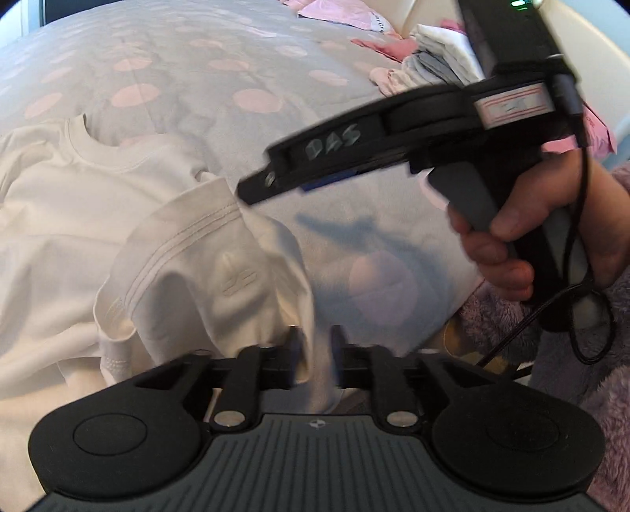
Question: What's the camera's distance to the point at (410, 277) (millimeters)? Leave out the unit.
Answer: 263

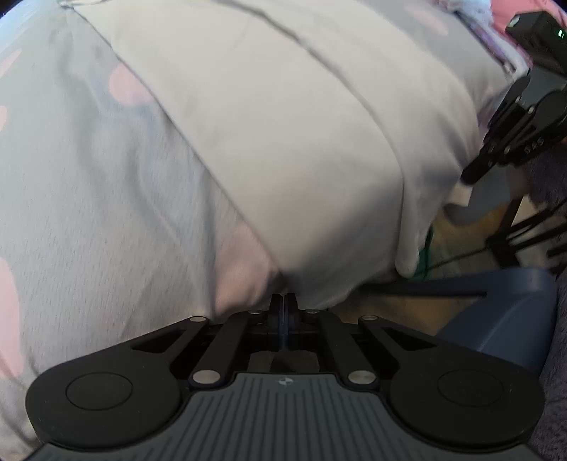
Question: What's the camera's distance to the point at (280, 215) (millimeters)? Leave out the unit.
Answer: 113

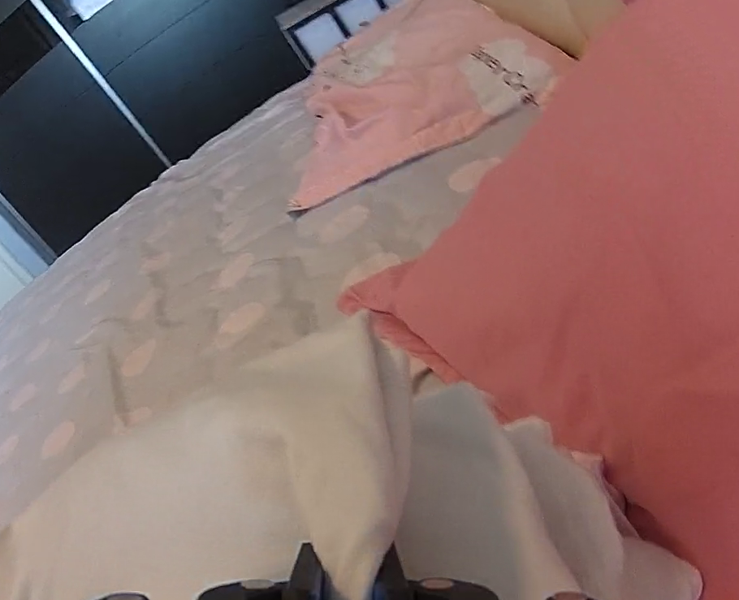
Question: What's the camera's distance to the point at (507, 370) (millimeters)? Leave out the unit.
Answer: 378

